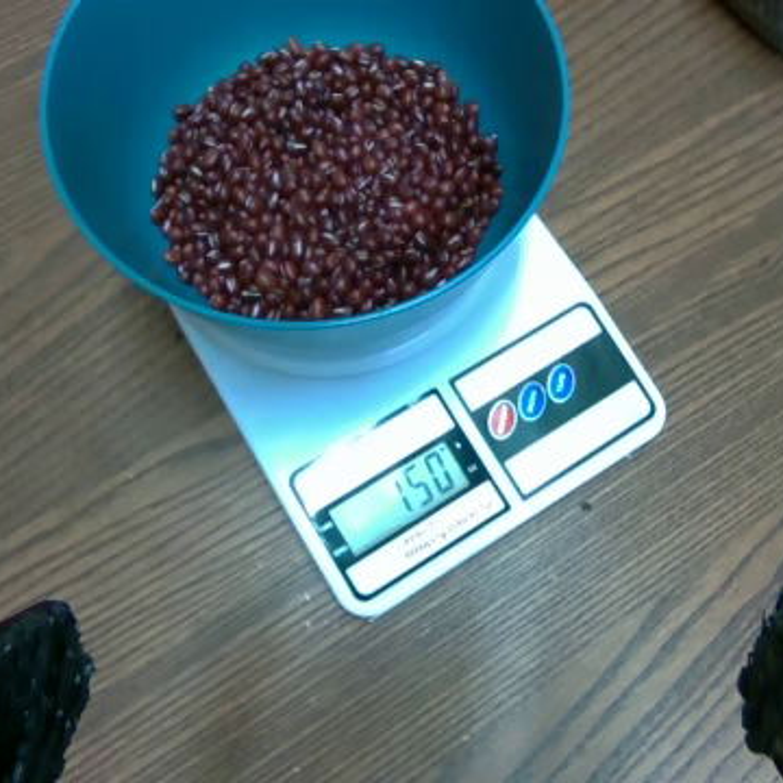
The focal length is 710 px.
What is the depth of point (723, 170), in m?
0.339
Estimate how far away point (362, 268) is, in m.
0.258
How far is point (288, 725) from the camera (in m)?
0.264
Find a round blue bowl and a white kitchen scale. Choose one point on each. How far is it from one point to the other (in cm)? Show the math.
Round blue bowl: pixel (140, 51), depth ≈ 25.5 cm
White kitchen scale: pixel (420, 442), depth ≈ 27.7 cm
Difference in the image plane ≈ 17.6 cm
Depth difference = 27.7 − 25.5 = 2.2 cm
Straight-line distance = √(difference in the image plane² + depth difference²) = √(17.6² + 2.2²) = 17.7 cm
